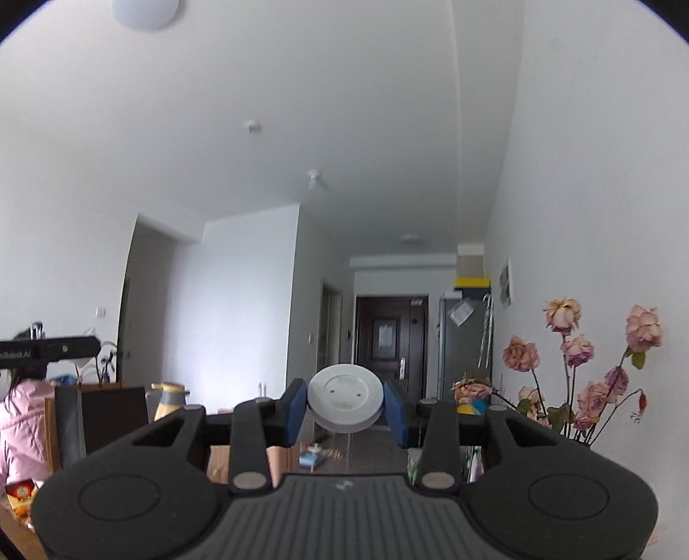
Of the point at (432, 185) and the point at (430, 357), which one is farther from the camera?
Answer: the point at (430, 357)
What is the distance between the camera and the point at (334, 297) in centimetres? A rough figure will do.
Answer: 448 cm
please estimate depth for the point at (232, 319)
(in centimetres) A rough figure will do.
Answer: 326 cm
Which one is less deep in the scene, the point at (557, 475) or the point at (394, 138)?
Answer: the point at (557, 475)
